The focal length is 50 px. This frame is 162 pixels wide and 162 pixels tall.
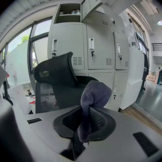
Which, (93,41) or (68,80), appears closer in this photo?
(68,80)

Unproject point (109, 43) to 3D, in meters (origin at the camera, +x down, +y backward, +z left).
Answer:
(-0.383, -0.359, -0.273)

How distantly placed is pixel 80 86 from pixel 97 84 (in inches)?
5.24

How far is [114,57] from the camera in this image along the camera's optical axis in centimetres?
40.3

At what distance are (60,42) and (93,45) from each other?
26.8cm

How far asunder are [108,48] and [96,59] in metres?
0.19

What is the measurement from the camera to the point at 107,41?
354 mm

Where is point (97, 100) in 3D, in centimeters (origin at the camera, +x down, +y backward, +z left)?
(4.5, -9.9, -3.7)

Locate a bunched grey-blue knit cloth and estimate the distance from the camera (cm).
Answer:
(92, 94), 9.7 cm

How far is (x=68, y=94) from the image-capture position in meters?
0.25

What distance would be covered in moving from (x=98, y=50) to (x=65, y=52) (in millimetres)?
277

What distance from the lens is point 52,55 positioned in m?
0.33

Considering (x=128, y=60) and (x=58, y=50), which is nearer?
(x=58, y=50)

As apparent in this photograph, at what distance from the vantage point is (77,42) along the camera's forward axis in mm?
333

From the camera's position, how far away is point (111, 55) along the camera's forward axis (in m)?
0.39

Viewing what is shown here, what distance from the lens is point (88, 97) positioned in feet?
0.32

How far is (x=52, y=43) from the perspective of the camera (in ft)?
1.01

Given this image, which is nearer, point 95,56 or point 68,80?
point 68,80
